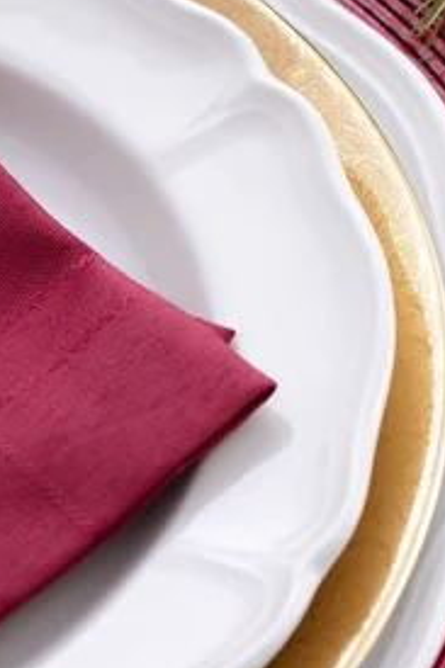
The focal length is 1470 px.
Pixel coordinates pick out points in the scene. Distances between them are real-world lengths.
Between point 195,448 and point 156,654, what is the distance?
5cm

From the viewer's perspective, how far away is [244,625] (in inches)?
12.3

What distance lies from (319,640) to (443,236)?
0.12 metres

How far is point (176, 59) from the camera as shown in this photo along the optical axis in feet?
1.30

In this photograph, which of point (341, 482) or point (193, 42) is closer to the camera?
point (341, 482)

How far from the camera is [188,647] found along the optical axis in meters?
0.31

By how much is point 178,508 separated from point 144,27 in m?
0.14

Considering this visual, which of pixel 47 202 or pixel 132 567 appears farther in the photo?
pixel 47 202

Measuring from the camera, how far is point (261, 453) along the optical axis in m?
0.34

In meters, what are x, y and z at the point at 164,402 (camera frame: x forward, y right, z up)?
(0.34, -0.01, -0.02)

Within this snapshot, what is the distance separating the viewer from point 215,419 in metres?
0.34

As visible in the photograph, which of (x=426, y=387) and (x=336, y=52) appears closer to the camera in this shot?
(x=426, y=387)

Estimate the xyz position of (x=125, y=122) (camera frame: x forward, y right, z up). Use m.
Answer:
(0.40, -0.03, 0.06)

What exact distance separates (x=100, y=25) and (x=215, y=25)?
37mm

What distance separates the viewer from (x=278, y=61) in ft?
1.35

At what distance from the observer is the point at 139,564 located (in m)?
0.33

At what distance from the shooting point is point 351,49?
0.43m

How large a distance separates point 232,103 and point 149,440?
10 centimetres

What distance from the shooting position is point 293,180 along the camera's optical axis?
37 centimetres

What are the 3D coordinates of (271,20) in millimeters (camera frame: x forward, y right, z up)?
(417, 14, 90)

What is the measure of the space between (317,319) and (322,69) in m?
0.09
